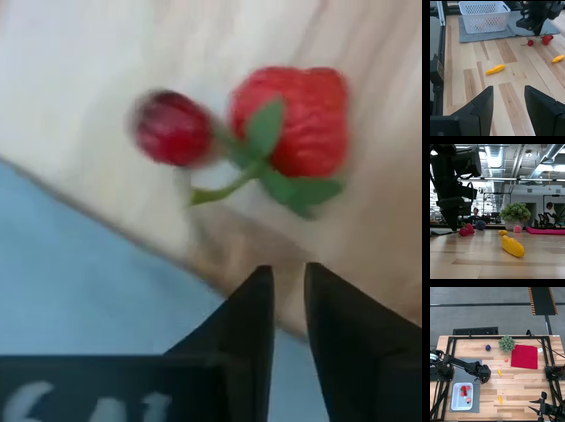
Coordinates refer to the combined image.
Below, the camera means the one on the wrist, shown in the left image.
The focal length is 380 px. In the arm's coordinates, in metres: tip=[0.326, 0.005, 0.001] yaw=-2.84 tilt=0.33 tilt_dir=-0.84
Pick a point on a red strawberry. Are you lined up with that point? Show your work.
Red strawberry: pixel (295, 117)
Going straight down, the gripper lands at: (288, 272)
Offset right in the picture ≈ 0.003 m
Offset up in the picture ≈ 0.043 m
Picture right, in the arm's axes = (cos(yaw), sin(yaw)) = (cos(-2.84), sin(-2.84)) = (-0.955, -0.297)
Picture up, in the arm's axes = (-sin(yaw), cos(yaw)) = (0.297, -0.955)
Move = offset right * picture right + offset up * picture up = 0.003 * (-0.955, -0.297) + 0.043 * (0.297, -0.955) = (0.010, -0.042) m
New position = tip + move = (0.326, 0.005) + (0.010, -0.042) = (0.336, -0.037) m
Distance to move = sqrt(0.010^2 + (-0.042)^2) = 0.043 m
Lined up (within 0.02 m)? 0.043 >= 0.02, so no
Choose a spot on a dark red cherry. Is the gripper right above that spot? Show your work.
Dark red cherry: pixel (175, 126)
Going straight down, the gripper lands at: (288, 272)
Offset right in the picture ≈ -0.031 m
Offset up in the picture ≈ 0.043 m
Picture right, in the arm's axes = (cos(yaw), sin(yaw)) = (cos(-2.84), sin(-2.84)) = (-0.955, -0.297)
Picture up, in the arm's axes = (-sin(yaw), cos(yaw)) = (0.297, -0.955)
Move = offset right * picture right + offset up * picture up = -0.031 * (-0.955, -0.297) + 0.043 * (0.297, -0.955) = (0.042, -0.032) m
New position = tip + move = (0.326, 0.005) + (0.042, -0.032) = (0.368, -0.027) m
Distance to move = sqrt(0.042^2 + (-0.032)^2) = 0.053 m
Lined up (within 0.02 m)? 0.053 >= 0.02, so no
